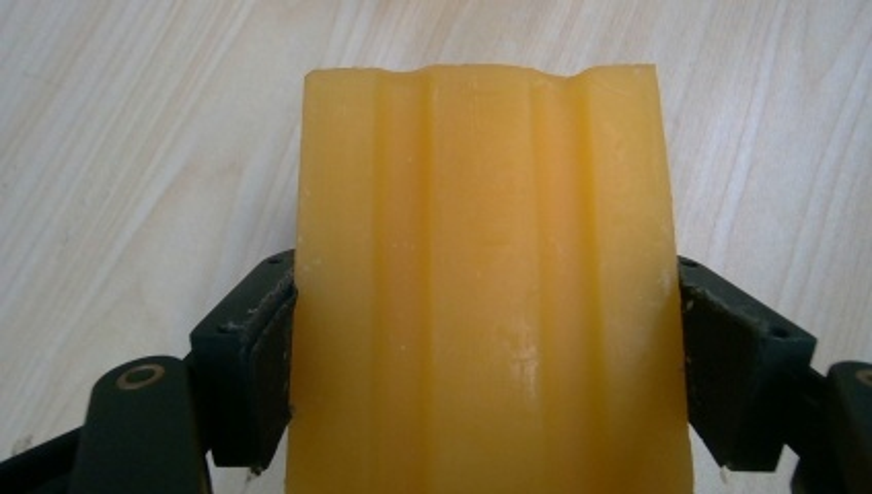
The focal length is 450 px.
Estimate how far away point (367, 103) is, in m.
0.08
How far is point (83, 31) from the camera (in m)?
0.17
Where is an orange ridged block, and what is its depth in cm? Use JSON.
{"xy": [488, 377], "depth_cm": 7.5}
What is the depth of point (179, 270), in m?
0.15
